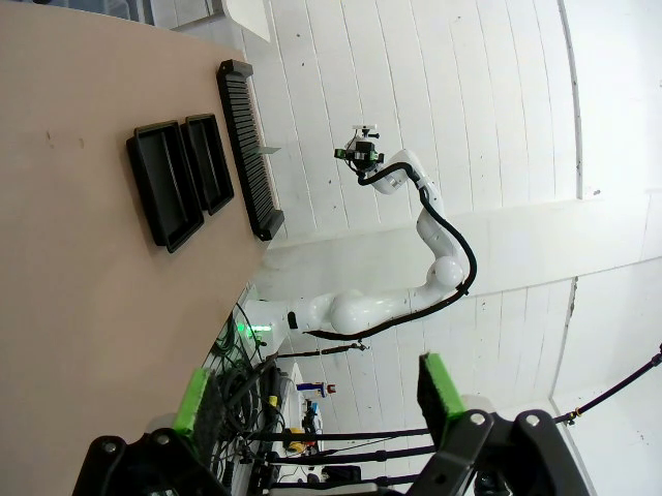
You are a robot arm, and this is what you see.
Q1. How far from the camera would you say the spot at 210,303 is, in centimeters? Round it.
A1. 67

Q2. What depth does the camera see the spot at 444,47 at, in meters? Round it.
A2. 1.77

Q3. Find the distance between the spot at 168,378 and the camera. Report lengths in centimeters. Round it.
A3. 49

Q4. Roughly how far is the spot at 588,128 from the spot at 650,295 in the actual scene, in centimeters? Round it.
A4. 149

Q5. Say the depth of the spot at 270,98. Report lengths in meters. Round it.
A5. 1.98

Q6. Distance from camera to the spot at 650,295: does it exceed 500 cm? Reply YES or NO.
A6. NO

